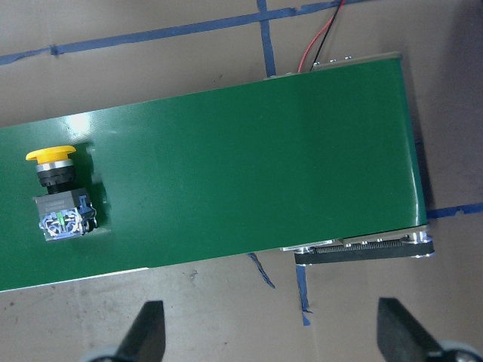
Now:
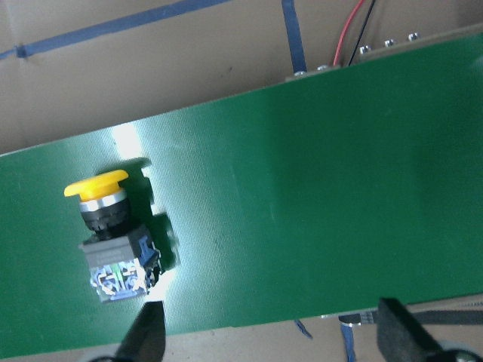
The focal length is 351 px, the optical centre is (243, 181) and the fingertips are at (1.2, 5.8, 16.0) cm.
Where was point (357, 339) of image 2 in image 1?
[309, 287]
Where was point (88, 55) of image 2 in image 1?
[109, 57]
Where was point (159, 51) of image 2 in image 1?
[166, 59]
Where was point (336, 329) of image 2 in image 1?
[293, 277]
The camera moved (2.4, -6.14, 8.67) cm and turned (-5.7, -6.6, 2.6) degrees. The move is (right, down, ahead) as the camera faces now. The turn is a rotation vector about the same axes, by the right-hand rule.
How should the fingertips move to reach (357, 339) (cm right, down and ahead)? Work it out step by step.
Match in image 1: (309, 287)
Lens distortion: small
Without the rotation = (309, 287) rotated by (5.7, 6.6, -2.6) degrees = (354, 248)
Disparity in y = 248 - 339 = -91 px
Pixels from centre = 248 - 181 = 67 px
Depth = (focal length × move down - pixels from centre × move ahead) / disparity = (351 × (-6.14) - 67 × 8.67) / (-91) = (-2155.14 - 580.89) / (-91) = -2736.03 / (-91) = 30.1 cm
Right of the camera = (x - centre x) × depth / focal length = (357 - 243) × 30.1 / 351 = 9.8 cm
Down from the camera = (y - centre y) × depth / focal length = (339 - 181) × 30.1 / 351 = 13.5 cm
Offset = (right, down, depth) - fingertips = (9.8, 13.5, 30.1) - (1.2, 5.8, 16.0) = (8.6, 7.7, 14.1) cm
Would the fingertips close on that exact spot? no
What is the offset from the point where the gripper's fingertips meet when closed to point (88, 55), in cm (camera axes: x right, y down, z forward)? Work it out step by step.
Match in image 1: (109, 57)
Lens distortion: small
Without the rotation = (109, 57) rotated by (5.7, 6.6, -2.6) degrees = (143, 27)
Disparity in x = 143 - 88 = 55 px
Pixels from centre = 143 - 243 = -100 px
Depth = (focal length × move right - pixels from centre × move ahead) / disparity = (351 × 2.4 - (-100) × 8.67) / 55 = (842.4 - (-867)) / 55 = 1709.4 / 55 = 31.1 cm
Right of the camera = (x - centre x) × depth / focal length = (88 - 243) × 31.1 / 351 = -13.7 cm
Down from the camera = (y - centre y) × depth / focal length = (55 - 181) × 31.1 / 351 = -11.2 cm
Offset = (right, down, depth) - fingertips = (-13.7, -11.2, 31.1) - (1.2, 5.8, 16.0) = (-14.9, -17.0, 15.1) cm
Would the fingertips close on that exact spot? no
